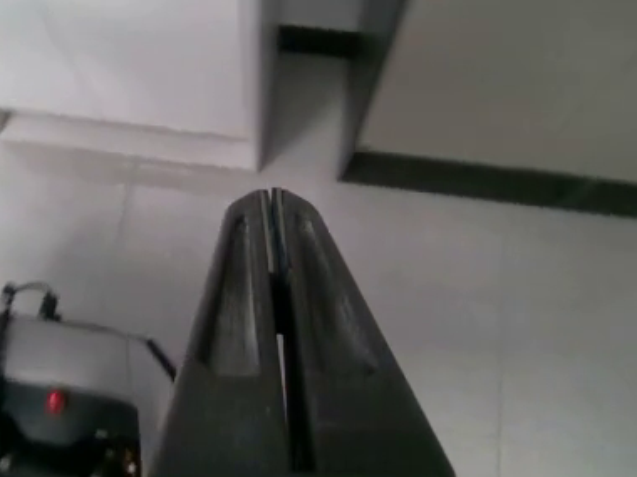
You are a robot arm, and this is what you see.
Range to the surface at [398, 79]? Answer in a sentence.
It's 918 mm away.

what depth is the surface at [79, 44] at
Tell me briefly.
Depth: 886 mm.

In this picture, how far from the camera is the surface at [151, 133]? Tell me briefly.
About 1125 mm.

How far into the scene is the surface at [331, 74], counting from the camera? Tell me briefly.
Looks like 1193 mm.

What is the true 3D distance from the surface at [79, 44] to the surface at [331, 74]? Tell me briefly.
Around 529 mm.

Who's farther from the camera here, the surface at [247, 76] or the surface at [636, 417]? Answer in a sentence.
The surface at [636, 417] is further away.

